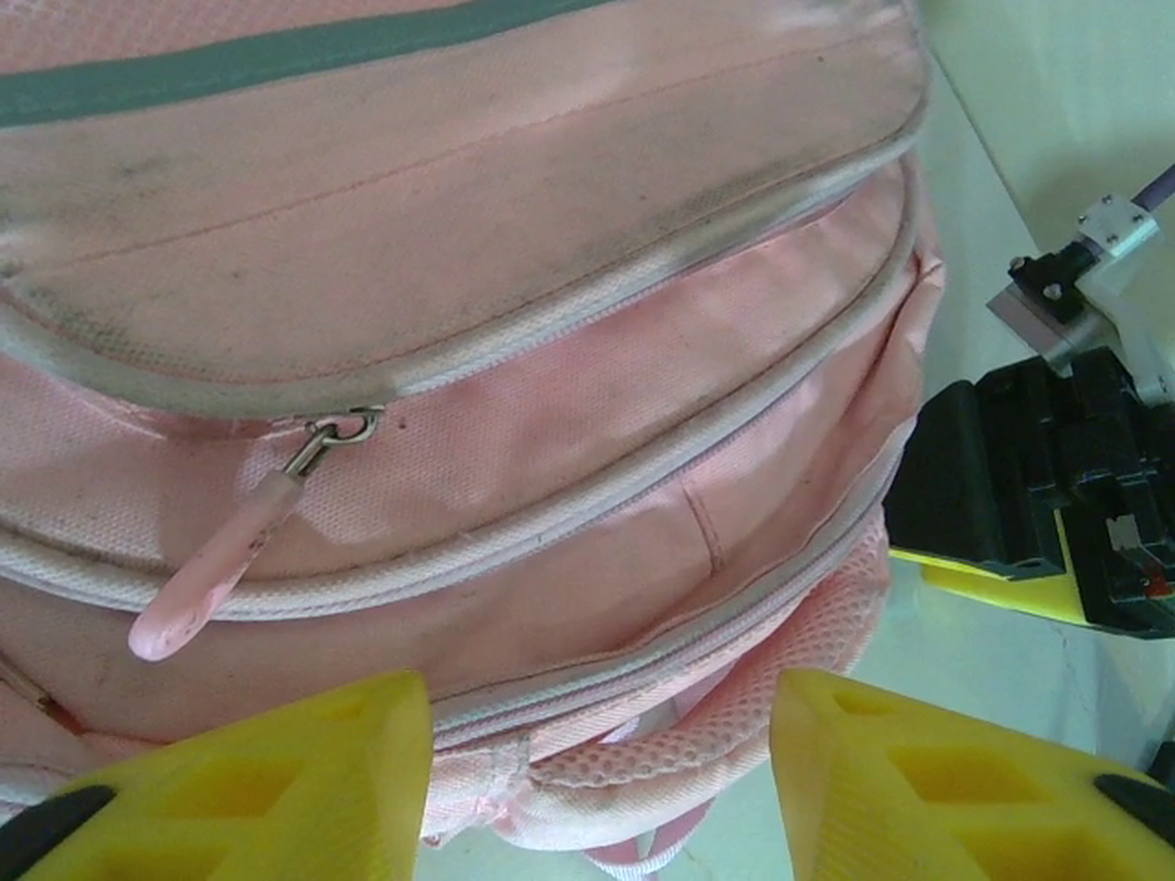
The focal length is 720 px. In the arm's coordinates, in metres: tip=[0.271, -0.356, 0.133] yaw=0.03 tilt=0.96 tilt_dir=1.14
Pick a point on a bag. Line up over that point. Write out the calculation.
Bag: pixel (597, 246)
Going straight down, the gripper lands at: (478, 714)
Offset right in the picture ~ 0.003 m
Offset up in the picture ~ 0.076 m
Picture right, in the arm's axes = (cos(yaw), sin(yaw)) = (cos(0.03), sin(0.03)) = (1.000, 0.030)
Picture up, in the arm's axes = (-sin(yaw), cos(yaw)) = (-0.030, 1.000)
Move = offset right * picture right + offset up * picture up = 0.003 * (1.000, 0.030) + 0.076 * (-0.030, 1.000) = (0.001, 0.076) m
Goal = tip + move = (0.271, -0.356) + (0.001, 0.076) = (0.272, -0.280) m
Distance to move = sqrt(0.001**2 + 0.076**2) = 0.076 m
Lined up before moving (within 0.02 m)? 0.076 >= 0.02, so no
